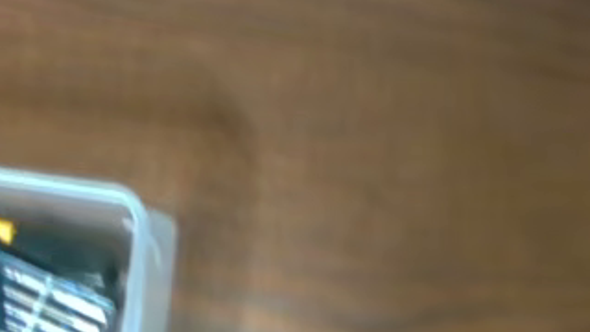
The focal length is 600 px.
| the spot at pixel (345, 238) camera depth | 37.9 centimetres. |
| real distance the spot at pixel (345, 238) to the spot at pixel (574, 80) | 17.1 centimetres. |
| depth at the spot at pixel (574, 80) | 37.7 centimetres. |
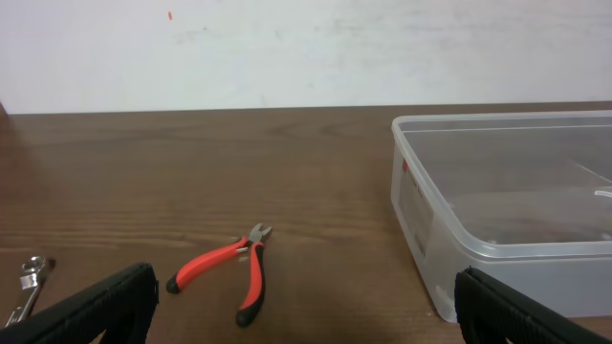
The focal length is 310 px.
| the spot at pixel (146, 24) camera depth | 50.8 centimetres. |
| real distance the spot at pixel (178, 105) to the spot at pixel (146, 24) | 14.3 centimetres. |
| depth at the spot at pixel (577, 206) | 35.1 centimetres. |
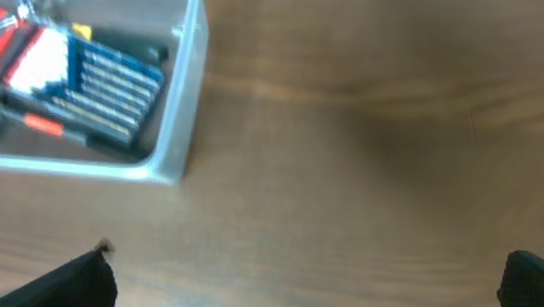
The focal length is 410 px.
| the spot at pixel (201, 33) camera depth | 38.1 centimetres. |
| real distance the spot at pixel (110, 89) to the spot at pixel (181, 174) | 10.3 centimetres. |
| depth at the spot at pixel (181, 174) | 36.9 centimetres. |
